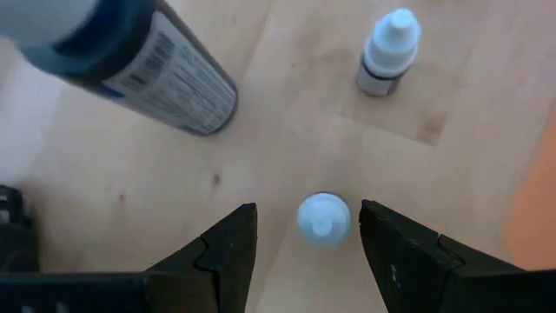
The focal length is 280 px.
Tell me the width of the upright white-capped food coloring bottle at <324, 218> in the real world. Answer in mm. 17 mm
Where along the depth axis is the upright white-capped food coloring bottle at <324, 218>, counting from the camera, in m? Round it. 0.09 m
